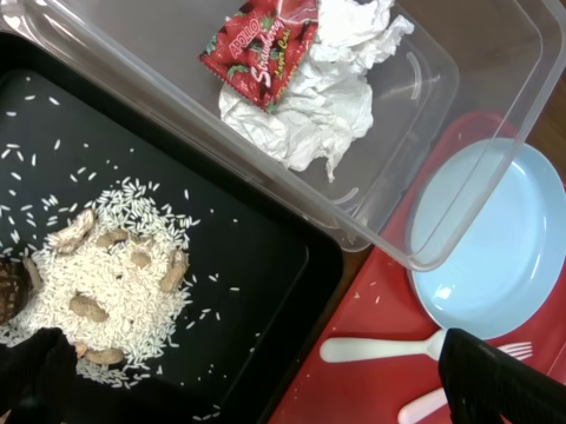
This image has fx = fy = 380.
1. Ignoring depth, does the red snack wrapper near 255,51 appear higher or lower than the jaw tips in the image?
Higher
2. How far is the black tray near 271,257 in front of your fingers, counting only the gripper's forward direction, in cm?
18.5 cm
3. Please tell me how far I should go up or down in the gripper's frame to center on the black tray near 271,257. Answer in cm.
Down: 9.2 cm
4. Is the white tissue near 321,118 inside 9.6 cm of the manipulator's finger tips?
No
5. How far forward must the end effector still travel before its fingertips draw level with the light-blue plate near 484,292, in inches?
9.0 in
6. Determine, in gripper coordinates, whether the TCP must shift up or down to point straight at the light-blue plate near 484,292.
Down
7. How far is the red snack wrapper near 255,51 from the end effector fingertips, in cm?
21.0 cm
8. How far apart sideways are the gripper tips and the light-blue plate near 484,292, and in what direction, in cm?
Right: 22.0 cm
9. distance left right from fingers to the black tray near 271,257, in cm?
Right: 1.1 cm
